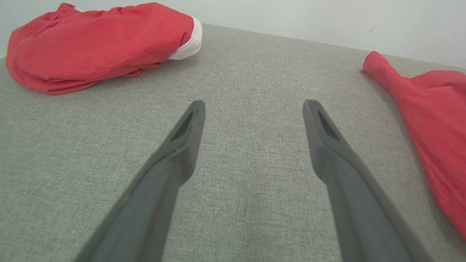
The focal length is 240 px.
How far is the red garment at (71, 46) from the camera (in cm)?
24.1
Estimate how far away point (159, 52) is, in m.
0.243
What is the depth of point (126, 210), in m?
0.060
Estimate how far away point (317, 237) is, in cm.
16.3
